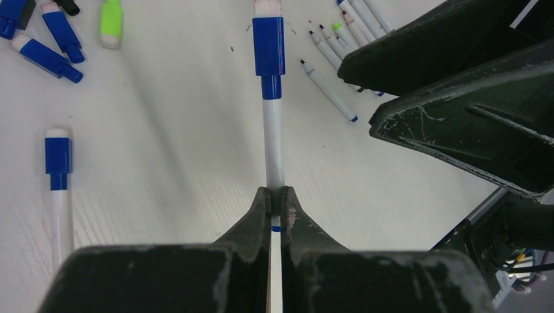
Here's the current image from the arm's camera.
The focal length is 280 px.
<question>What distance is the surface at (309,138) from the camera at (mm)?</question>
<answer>284</answer>
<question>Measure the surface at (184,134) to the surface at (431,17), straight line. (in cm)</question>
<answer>18.6</answer>
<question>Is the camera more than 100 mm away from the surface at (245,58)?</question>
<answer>yes</answer>
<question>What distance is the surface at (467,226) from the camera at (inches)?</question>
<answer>15.0</answer>
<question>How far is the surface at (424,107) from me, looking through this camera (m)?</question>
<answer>0.103</answer>
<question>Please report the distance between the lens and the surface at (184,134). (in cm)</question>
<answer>23.0</answer>
